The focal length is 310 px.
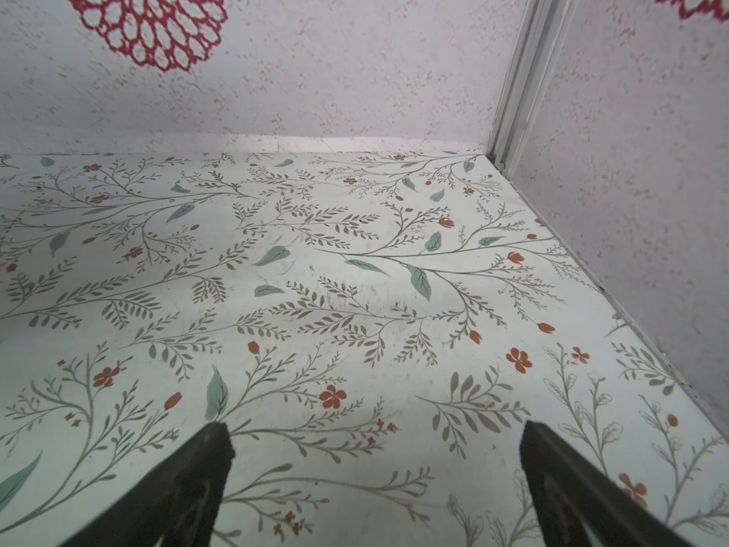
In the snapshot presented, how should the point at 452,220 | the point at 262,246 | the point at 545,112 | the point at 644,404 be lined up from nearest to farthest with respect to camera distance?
the point at 644,404 → the point at 262,246 → the point at 452,220 → the point at 545,112

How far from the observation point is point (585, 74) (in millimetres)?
333

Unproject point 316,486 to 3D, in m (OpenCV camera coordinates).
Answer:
(-0.024, 0.100, 0.157)

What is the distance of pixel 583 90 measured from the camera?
33.6cm

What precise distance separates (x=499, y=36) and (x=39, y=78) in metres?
0.58

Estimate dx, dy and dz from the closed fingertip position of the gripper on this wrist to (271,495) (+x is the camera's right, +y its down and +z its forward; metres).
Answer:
(-0.050, 0.053, 0.059)

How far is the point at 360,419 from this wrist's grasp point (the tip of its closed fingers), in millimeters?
89

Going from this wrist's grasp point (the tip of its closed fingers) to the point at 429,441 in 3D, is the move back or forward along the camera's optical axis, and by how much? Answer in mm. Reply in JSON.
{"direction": "forward", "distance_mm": 76}

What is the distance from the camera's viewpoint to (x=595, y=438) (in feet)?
0.57

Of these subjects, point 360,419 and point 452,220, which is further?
point 452,220

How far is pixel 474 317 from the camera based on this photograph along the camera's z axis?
232 mm

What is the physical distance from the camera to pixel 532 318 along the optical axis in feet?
0.76

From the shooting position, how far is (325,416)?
0.18m

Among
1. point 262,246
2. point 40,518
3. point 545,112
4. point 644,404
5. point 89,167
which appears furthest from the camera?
point 545,112

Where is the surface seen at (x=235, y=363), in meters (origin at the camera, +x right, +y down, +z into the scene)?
(-0.083, 0.054, 0.202)

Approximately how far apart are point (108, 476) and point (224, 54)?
41.7 cm

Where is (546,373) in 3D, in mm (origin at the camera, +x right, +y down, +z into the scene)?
(122, 62, 201)

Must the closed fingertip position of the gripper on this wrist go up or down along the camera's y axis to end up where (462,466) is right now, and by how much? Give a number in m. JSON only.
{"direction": "down", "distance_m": 0.047}

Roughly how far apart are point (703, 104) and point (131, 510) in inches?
15.40

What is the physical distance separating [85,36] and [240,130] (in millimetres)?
177

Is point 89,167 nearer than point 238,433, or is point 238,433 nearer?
point 238,433

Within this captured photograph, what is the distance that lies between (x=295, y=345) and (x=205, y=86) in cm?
37.0

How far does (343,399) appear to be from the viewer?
0.19 meters

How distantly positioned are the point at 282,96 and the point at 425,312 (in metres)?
0.35

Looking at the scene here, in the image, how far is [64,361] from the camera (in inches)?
7.91

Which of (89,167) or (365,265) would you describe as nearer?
(365,265)

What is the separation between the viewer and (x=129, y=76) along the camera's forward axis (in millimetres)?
389
